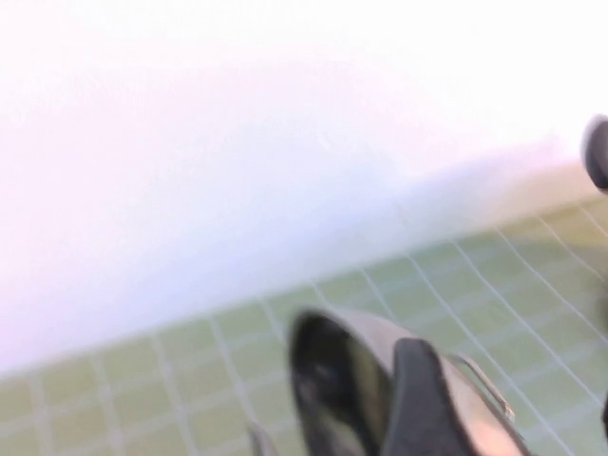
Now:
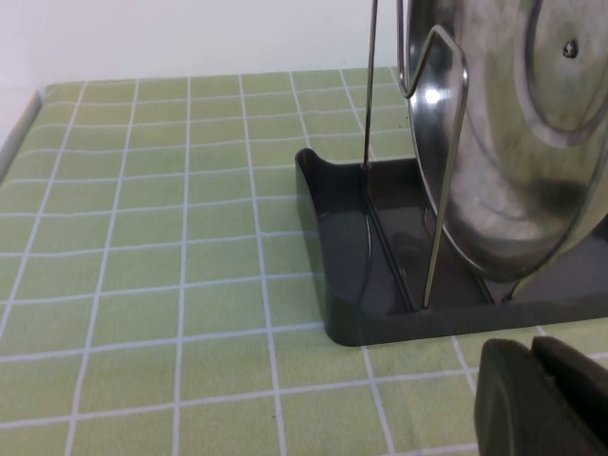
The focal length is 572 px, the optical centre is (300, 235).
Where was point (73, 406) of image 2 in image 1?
out of view
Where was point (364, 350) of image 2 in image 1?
out of view
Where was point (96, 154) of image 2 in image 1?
out of view
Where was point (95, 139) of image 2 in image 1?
out of view
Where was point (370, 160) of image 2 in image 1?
out of view
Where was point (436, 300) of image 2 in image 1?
out of view
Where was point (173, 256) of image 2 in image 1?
out of view
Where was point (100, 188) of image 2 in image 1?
out of view
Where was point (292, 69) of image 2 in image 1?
[160, 336]
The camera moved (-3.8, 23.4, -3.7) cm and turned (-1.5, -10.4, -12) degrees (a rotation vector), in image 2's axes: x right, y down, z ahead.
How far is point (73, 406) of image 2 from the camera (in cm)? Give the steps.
In image 1: out of view, so can't triangulate
Depth ≈ 29.0 cm
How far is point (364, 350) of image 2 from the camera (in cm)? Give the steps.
In image 1: out of view, so can't triangulate
Depth ≈ 31.7 cm
